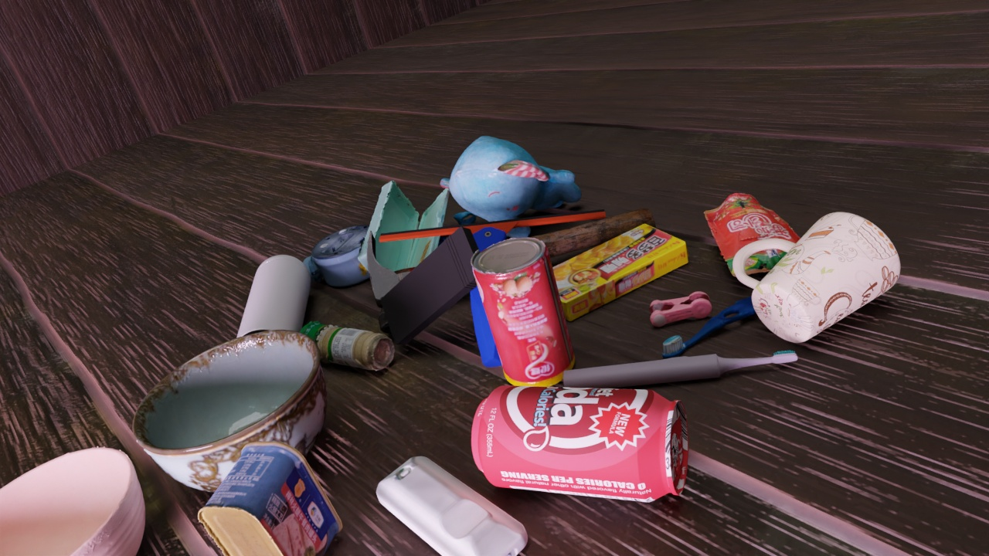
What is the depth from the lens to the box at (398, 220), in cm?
90.2
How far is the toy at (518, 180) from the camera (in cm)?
90.2
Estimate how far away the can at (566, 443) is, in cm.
50.3
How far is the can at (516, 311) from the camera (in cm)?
62.3
